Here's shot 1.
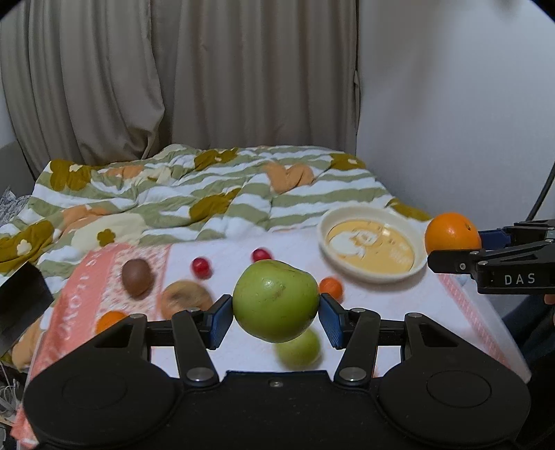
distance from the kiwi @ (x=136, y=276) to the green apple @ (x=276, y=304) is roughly 30 centimetres
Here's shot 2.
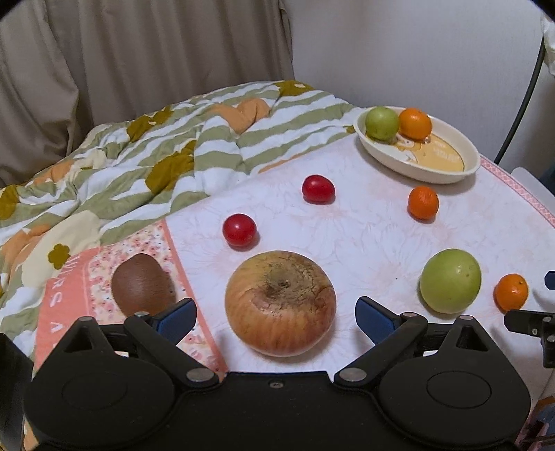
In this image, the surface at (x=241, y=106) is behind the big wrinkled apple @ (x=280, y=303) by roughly 71 centimetres.
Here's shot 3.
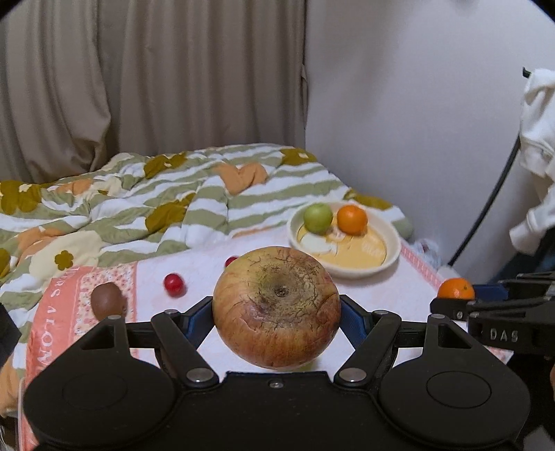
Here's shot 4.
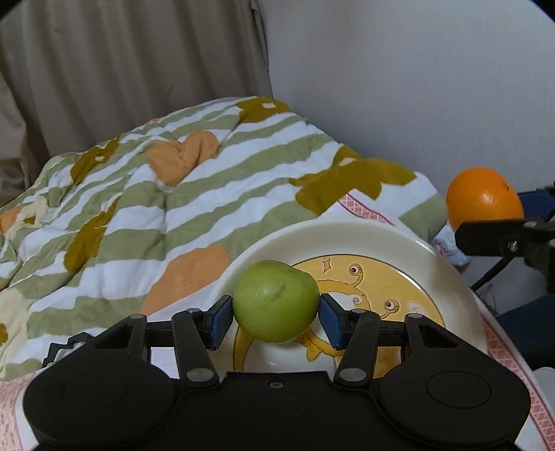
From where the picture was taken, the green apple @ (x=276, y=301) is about 13 centimetres away.
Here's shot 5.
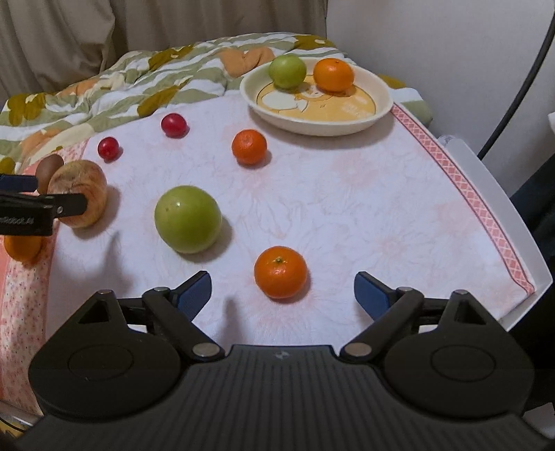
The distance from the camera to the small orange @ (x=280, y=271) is 17 centimetres.
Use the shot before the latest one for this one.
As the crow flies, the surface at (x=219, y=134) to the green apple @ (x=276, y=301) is 70 centimetres.
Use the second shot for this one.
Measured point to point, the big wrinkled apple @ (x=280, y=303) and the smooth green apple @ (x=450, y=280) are 13 centimetres apart.
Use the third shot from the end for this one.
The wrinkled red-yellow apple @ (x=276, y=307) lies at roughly 12 centimetres from the camera.
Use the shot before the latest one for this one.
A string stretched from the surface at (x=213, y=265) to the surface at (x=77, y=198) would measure 58 centimetres.
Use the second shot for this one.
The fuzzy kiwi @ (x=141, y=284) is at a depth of 19 centimetres.
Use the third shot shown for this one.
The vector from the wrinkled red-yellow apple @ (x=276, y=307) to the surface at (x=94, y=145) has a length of 139 centimetres.
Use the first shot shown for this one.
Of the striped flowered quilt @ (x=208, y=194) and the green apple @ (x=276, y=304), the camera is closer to the green apple.
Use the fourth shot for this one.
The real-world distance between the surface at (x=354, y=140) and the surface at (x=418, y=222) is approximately 53 centimetres.
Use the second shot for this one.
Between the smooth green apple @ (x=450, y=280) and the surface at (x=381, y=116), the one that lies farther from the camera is the surface at (x=381, y=116).
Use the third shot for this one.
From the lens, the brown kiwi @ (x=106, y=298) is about 29 centimetres away.
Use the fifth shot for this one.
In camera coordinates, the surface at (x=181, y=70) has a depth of 82 centimetres.
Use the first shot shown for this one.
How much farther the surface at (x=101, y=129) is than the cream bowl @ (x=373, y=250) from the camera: 65 centimetres.
